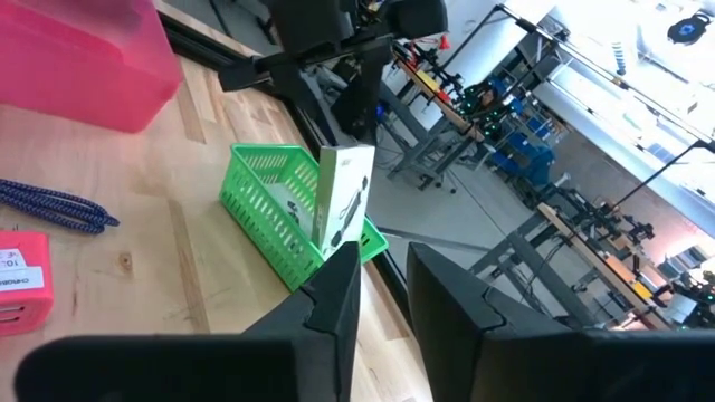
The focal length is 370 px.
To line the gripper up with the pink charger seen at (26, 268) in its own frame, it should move 16.7cm left and 3.6cm down.
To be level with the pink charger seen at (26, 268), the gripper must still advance 5.2cm.
